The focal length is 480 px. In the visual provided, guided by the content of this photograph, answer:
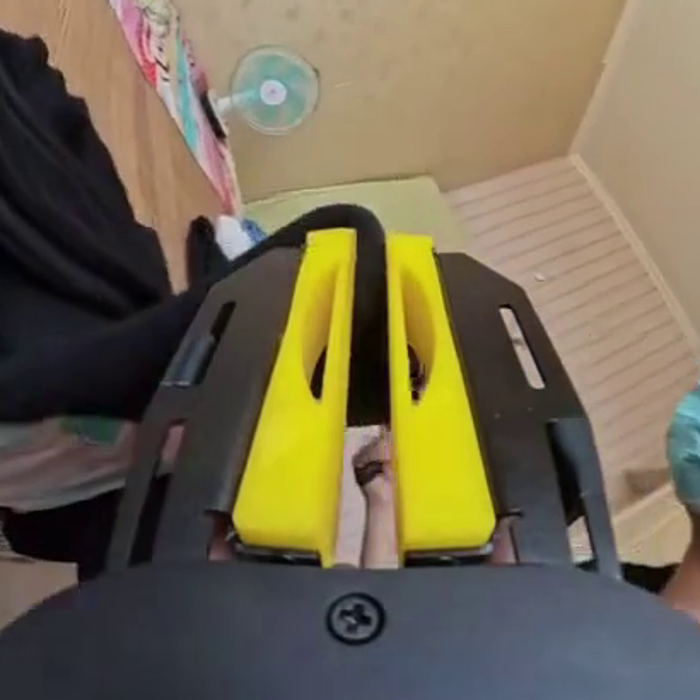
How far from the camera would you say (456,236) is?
306.7 centimetres

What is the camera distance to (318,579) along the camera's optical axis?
0.059 metres

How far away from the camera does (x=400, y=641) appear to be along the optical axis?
0.054 m

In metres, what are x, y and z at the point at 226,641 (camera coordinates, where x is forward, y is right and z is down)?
(0.054, -0.015, 0.036)

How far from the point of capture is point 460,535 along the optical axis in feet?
0.227

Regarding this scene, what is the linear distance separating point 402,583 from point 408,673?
0.012m

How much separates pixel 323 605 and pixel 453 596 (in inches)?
0.62

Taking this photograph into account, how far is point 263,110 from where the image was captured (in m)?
1.836

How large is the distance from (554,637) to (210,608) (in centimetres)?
4.2

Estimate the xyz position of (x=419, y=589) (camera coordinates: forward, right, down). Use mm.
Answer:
(58, 8, 31)

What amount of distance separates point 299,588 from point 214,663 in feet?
0.047

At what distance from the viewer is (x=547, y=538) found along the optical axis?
0.218ft

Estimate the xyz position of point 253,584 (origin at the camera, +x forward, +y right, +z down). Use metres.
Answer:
(0.059, -0.012, 0.030)

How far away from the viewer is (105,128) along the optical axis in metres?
0.716

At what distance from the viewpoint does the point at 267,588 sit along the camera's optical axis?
0.058 metres

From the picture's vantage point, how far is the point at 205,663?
5.2cm
